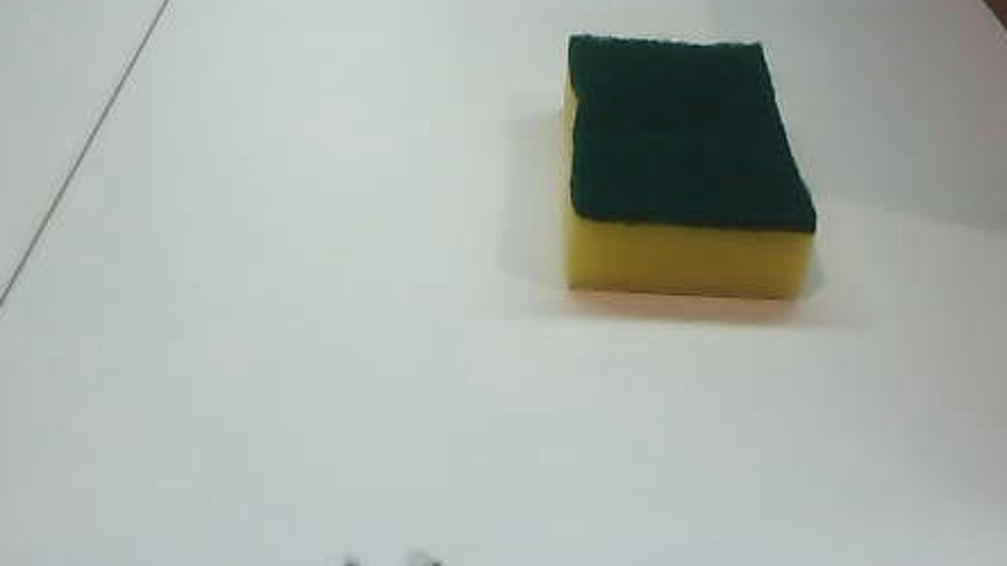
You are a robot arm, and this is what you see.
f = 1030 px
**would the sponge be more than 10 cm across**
No.

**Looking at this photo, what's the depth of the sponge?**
29.9 cm.

